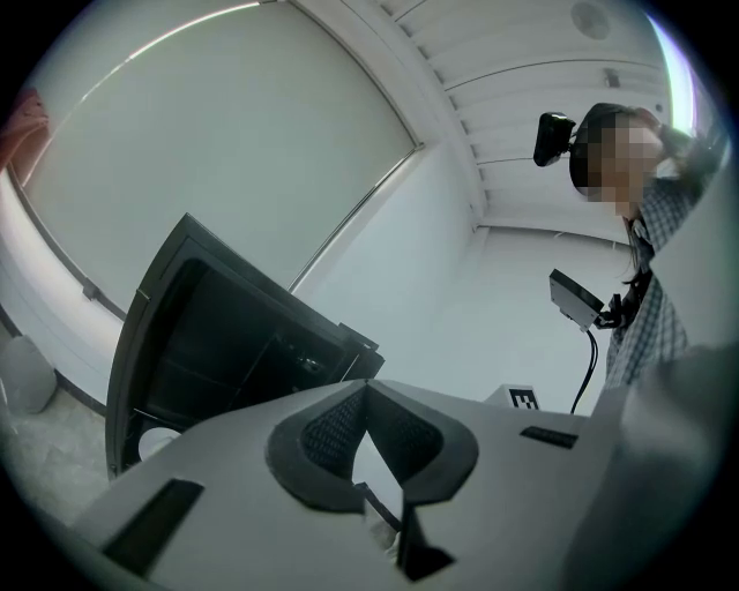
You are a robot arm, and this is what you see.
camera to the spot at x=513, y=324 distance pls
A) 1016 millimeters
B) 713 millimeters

A)

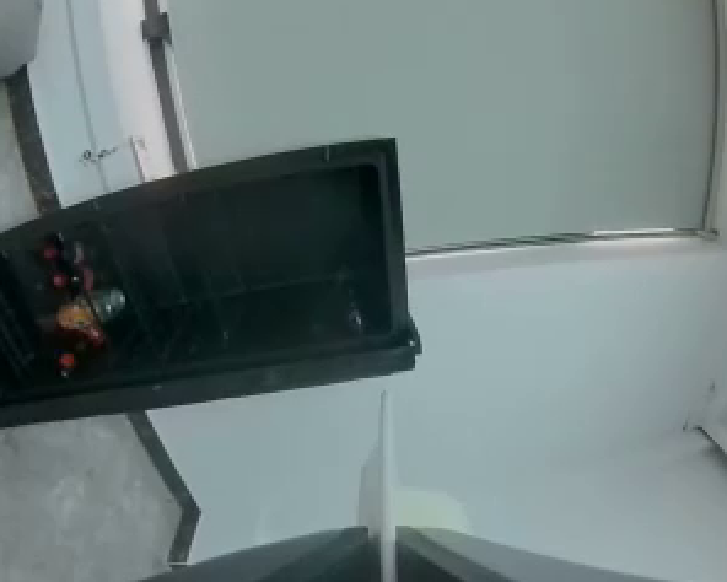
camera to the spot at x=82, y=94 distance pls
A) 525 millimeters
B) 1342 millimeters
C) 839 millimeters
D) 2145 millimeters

C)

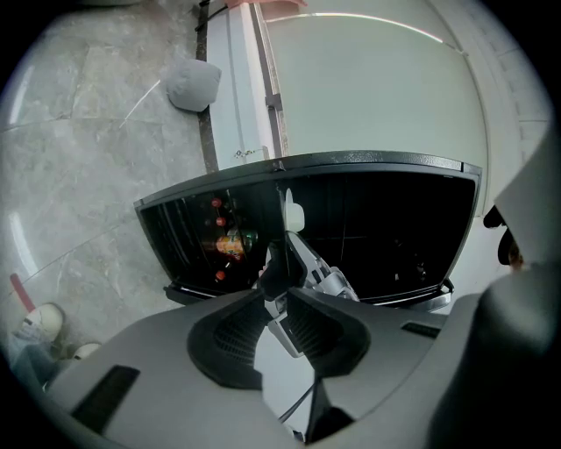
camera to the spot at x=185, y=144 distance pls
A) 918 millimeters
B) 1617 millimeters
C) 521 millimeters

C)

